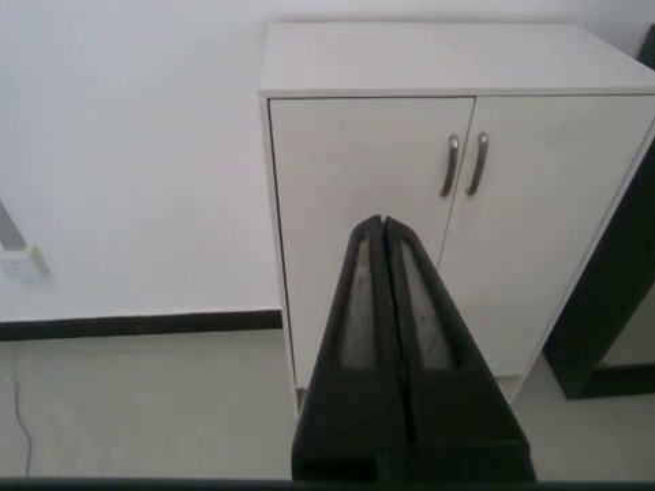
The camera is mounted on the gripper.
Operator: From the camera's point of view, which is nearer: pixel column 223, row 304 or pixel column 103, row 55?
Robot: pixel column 103, row 55
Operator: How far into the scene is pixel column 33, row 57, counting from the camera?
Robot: about 70.6 cm
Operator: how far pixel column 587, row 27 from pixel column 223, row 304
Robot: about 93.1 cm
